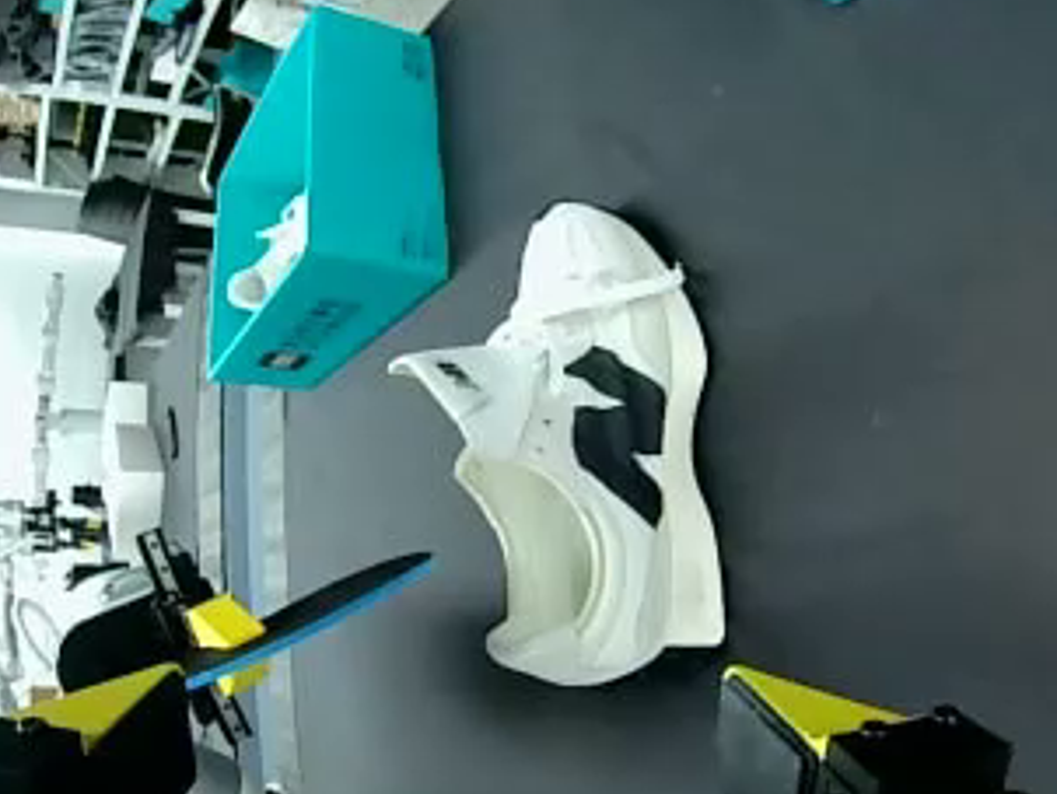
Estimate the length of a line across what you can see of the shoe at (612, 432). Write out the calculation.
Physical span: about 13.8 cm
Endpoints: (464, 485), (699, 402)
Apparent span = sqrt((699 - 464)^2 + (485 - 402)^2) = 249 px
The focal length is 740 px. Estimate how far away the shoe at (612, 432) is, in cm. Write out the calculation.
Depth = focal length * physical span / apparent span = 740 * 13.8 / 249 = 41.0 cm
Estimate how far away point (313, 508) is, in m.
0.93
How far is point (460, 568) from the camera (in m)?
0.61
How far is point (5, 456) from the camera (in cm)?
420.1
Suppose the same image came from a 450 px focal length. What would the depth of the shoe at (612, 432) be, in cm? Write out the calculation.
Depth = focal length * physical span / apparent span = 450 * 13.8 / 249 = 24.9 cm
